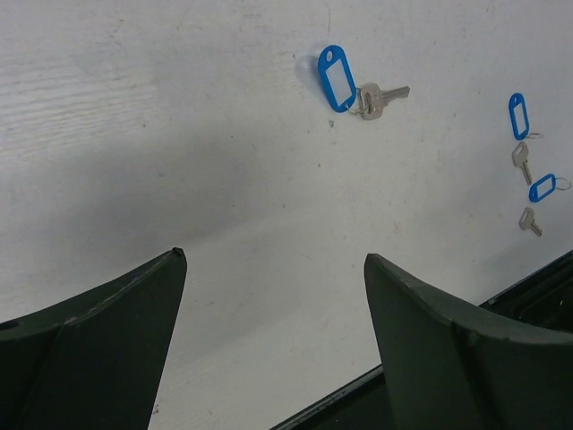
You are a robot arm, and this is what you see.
How far back from the lens is the spot at pixel (216, 103)? I need it in m.
0.213 m.
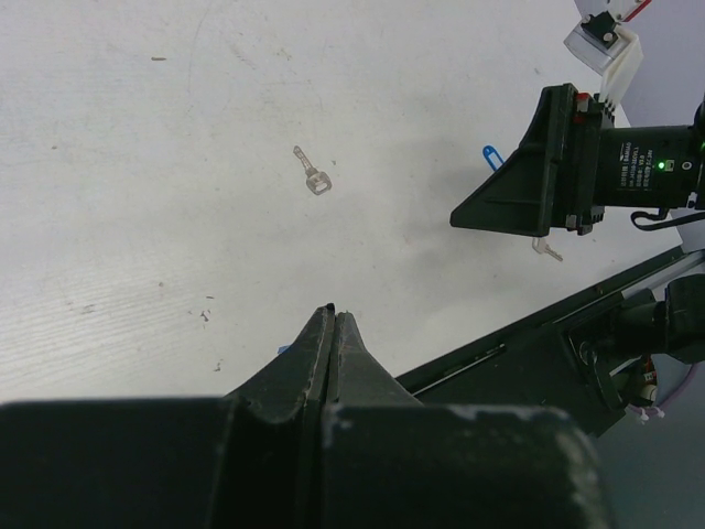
How far back from the lens is the spot at pixel (646, 19)? I need it in m.
0.697 m.
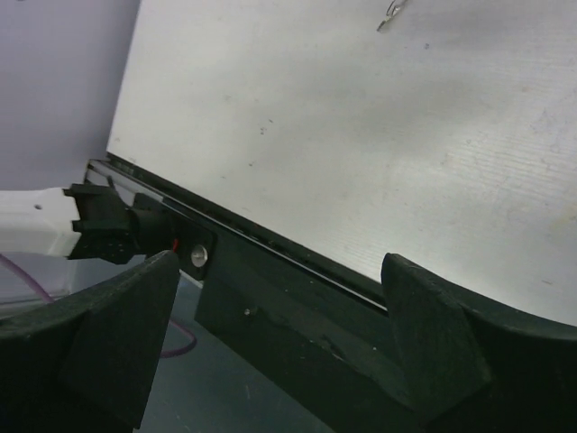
How far back from the lens is the spot at pixel (210, 218)? I need it in m.
0.484 m.
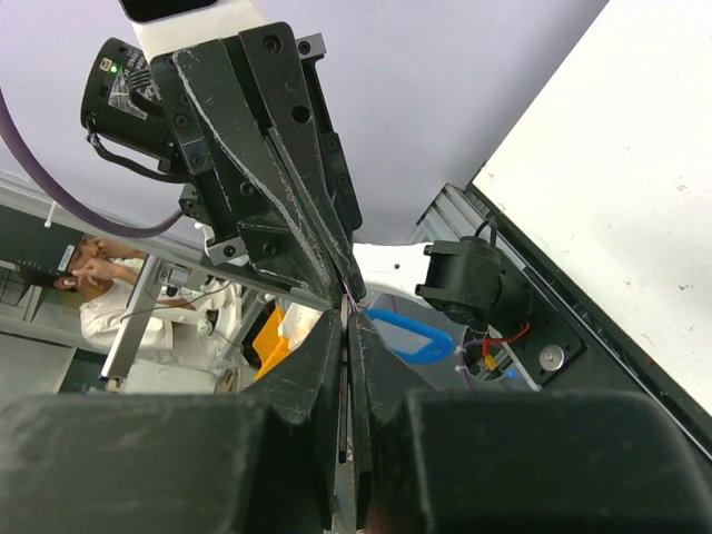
How far back from the lens is the spot at pixel (338, 279)? I need it in m.
0.150 m.
